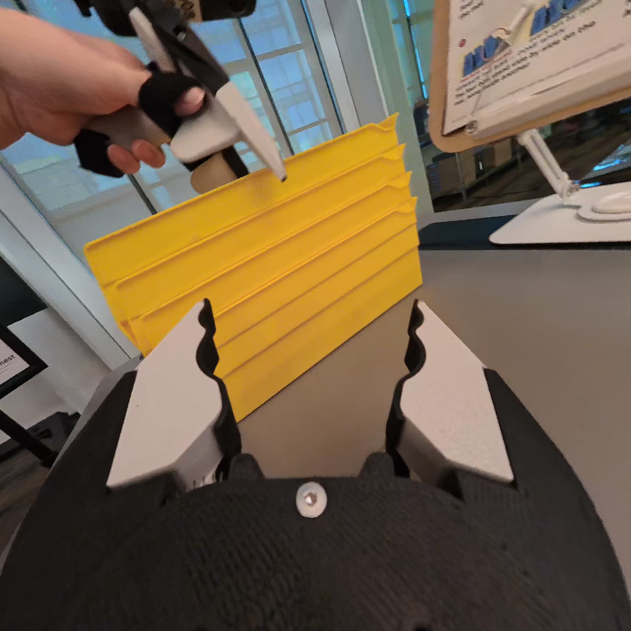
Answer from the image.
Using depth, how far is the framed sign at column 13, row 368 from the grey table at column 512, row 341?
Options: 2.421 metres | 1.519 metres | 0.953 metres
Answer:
0.953 metres
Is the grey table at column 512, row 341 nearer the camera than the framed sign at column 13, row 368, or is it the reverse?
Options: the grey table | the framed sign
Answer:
the grey table
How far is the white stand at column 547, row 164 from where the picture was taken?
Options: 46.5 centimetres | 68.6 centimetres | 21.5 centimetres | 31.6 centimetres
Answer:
31.6 centimetres
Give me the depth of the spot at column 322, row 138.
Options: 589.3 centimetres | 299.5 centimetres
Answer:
299.5 centimetres
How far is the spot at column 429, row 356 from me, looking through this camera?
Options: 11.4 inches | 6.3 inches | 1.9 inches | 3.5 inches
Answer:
3.5 inches
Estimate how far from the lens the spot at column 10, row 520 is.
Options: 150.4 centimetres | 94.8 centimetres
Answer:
150.4 centimetres
